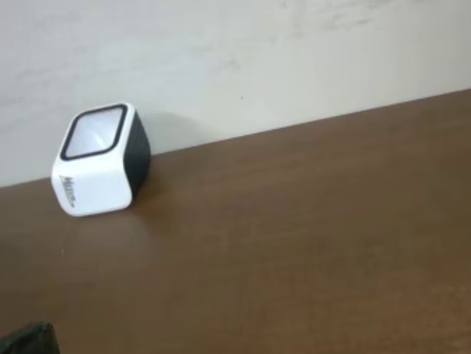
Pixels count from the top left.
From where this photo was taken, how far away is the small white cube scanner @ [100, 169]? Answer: ~511 mm.
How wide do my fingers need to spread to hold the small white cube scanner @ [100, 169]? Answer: ~115 mm.
